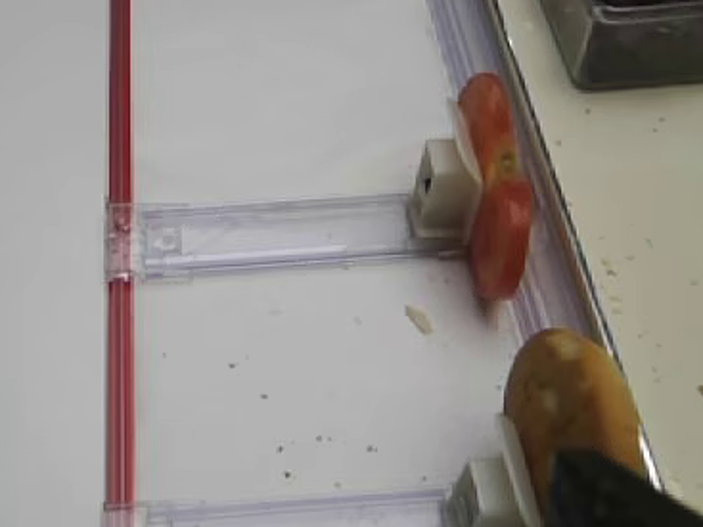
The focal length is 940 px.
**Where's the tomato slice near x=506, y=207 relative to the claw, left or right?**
Right

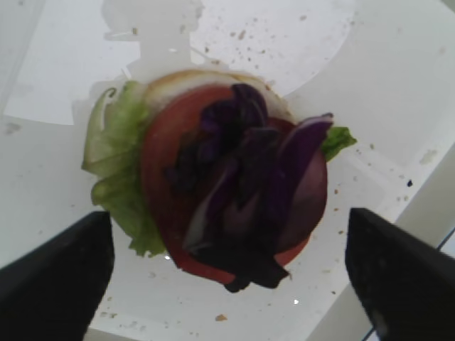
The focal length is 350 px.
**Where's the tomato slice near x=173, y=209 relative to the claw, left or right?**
Left

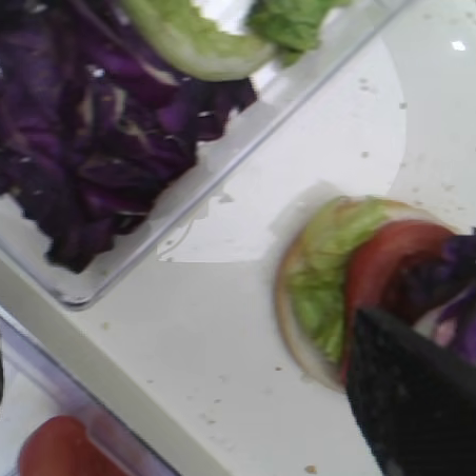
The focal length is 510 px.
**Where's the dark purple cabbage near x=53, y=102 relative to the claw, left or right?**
Left

